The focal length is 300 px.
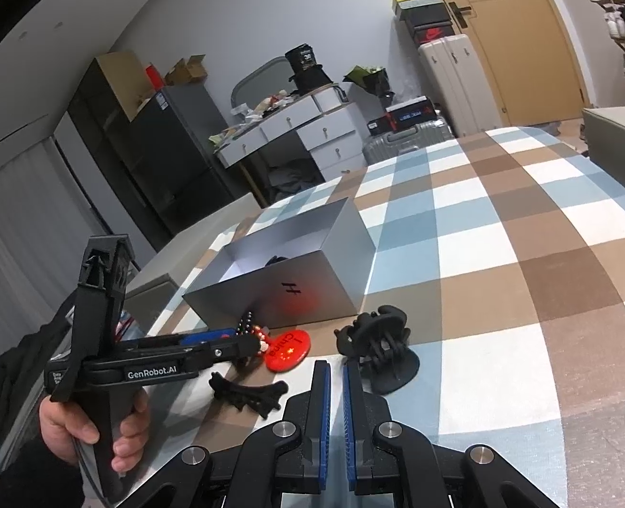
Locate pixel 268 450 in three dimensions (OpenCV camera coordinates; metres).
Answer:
(-0.013, 0.051, 0.065)

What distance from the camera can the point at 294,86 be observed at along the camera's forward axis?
1914mm

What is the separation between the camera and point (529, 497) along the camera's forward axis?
3.5 cm

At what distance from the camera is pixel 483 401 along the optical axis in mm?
118

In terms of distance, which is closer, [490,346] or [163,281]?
[490,346]

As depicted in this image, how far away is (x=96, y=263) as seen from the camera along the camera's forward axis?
15.9cm

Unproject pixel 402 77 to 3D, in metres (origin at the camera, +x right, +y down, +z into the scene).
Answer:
(0.582, -1.251, 1.734)

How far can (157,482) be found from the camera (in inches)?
1.95

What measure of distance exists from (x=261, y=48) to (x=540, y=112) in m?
2.10

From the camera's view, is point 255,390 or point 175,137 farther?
point 175,137

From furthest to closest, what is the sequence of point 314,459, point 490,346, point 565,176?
point 565,176 > point 490,346 > point 314,459

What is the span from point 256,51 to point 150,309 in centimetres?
207.6

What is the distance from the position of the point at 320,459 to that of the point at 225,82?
2602mm

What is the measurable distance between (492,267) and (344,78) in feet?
6.31

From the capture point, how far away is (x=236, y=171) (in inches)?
85.50

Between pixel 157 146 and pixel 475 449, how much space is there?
2.53 metres

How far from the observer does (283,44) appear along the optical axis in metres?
1.80

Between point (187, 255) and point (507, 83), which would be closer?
point (187, 255)

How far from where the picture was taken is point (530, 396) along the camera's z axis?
0.340ft

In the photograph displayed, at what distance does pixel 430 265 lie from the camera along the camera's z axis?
234 millimetres

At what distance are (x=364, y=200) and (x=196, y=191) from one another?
204.3 centimetres

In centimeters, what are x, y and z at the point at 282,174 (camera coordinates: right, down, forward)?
(-22.4, -58.8, 213.5)

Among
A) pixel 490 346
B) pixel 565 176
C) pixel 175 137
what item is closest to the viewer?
pixel 490 346
